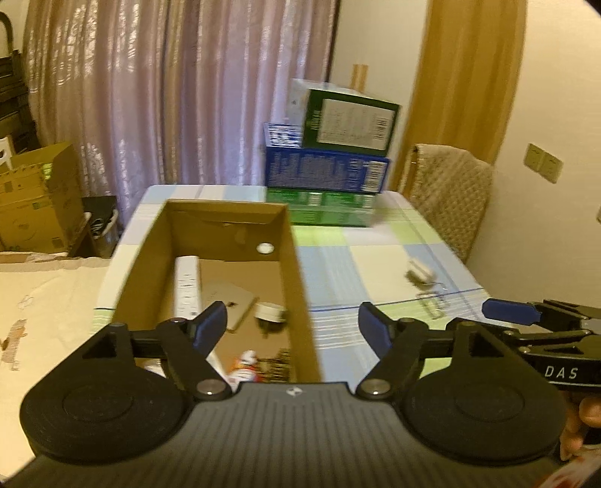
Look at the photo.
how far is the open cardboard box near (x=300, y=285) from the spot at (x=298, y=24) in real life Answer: 144 centimetres
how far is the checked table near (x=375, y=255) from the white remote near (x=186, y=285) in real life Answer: 40 centimetres
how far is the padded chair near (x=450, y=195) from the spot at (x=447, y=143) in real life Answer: 18 centimetres
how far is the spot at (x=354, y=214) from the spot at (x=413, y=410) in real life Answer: 63 centimetres
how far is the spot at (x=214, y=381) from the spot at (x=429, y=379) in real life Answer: 5 centimetres
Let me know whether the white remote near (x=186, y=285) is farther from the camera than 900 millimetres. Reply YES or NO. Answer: NO
